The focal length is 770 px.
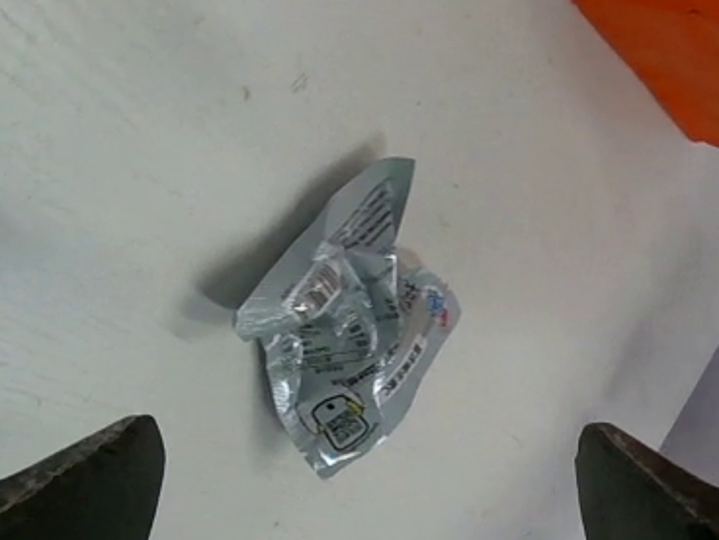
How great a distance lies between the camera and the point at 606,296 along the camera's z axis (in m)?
0.478

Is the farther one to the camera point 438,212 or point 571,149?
point 571,149

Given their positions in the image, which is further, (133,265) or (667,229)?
(667,229)

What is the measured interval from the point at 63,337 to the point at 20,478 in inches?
4.01

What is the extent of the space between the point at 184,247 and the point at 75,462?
0.114 m

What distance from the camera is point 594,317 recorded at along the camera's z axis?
475 mm

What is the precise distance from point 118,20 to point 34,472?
0.113m

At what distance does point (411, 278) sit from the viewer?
28.8 cm

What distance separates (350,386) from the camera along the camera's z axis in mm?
269

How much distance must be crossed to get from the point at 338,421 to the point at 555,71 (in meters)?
0.175

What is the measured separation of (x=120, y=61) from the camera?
187 millimetres

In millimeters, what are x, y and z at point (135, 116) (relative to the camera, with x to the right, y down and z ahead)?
(-55, -37, 195)

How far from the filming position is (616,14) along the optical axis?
317 millimetres

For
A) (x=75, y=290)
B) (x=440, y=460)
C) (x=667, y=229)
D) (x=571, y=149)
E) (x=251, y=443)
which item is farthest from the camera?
(x=667, y=229)

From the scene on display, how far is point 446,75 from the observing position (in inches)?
10.93

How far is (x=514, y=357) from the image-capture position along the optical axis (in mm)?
412

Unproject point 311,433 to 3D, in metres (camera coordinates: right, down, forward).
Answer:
(-0.017, 0.058, 0.271)

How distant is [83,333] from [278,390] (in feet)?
0.255

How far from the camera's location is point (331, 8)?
22.8cm

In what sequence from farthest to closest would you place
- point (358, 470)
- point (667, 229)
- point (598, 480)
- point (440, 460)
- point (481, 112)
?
point (667, 229), point (440, 460), point (358, 470), point (481, 112), point (598, 480)

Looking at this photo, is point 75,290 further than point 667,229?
No

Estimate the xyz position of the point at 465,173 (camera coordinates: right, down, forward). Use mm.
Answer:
(43, -38, 311)

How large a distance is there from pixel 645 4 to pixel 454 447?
22.8cm
